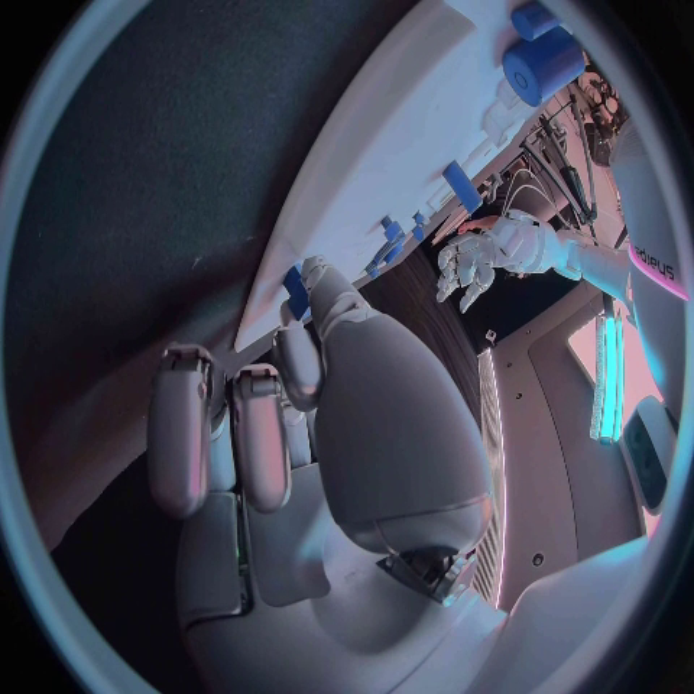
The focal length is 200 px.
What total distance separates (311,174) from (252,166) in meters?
0.025

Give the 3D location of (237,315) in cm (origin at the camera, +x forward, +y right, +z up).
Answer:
(12.7, -7.5, 1.8)

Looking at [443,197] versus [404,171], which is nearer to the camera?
[404,171]

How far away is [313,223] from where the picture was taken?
78mm

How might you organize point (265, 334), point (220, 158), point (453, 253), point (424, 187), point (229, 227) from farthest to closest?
1. point (453, 253)
2. point (265, 334)
3. point (424, 187)
4. point (229, 227)
5. point (220, 158)

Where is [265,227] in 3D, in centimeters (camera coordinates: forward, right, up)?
(8.3, -3.8, 4.7)

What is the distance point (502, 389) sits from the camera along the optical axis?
1.941m

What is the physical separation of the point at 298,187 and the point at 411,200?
10.5cm

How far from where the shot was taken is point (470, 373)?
6.867 feet

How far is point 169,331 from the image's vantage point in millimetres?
76

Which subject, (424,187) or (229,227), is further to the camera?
(424,187)

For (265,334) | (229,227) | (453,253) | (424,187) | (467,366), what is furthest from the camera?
(467,366)

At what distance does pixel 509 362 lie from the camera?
2177mm

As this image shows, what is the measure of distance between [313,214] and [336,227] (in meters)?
0.017

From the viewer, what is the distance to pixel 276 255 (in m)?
0.098

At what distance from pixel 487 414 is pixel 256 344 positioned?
245.0cm

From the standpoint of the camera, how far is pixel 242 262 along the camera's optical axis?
0.293 feet

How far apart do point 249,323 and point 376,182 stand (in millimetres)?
116

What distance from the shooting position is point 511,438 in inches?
54.61

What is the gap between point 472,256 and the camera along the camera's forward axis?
1.234ft

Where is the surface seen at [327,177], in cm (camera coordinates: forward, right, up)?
(6.6, -0.6, 5.4)

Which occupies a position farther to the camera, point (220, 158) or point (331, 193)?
point (331, 193)

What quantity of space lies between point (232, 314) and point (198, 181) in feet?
0.285
